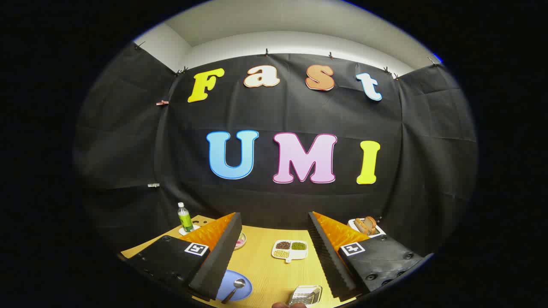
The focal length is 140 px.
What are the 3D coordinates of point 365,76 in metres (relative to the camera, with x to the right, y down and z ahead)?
(0.656, -0.711, 0.707)

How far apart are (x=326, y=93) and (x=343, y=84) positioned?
166 millimetres

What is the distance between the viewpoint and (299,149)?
0.760 meters

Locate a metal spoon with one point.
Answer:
(234, 287)

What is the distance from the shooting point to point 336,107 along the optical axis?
741 mm

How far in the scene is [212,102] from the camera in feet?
2.606

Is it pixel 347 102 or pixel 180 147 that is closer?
pixel 347 102

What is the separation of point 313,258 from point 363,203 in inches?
21.05

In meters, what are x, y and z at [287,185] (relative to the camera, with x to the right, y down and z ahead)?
(0.055, 0.162, 0.772)

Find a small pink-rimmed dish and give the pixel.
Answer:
[240,241]

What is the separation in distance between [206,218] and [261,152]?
64.5cm

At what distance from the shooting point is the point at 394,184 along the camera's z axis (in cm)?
71.3

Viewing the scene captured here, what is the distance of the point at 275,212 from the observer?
0.782 meters

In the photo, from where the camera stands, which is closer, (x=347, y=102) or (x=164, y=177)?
(x=347, y=102)

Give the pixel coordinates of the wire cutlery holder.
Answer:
[306,295]

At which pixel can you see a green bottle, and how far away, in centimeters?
(185, 218), 53.8 centimeters

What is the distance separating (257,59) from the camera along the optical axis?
769mm

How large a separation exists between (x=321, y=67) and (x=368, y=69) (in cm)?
43.6

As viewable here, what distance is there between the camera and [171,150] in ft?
2.705

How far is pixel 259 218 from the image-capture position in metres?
0.790

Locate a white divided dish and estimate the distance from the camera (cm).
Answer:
(290, 249), 50.5 cm
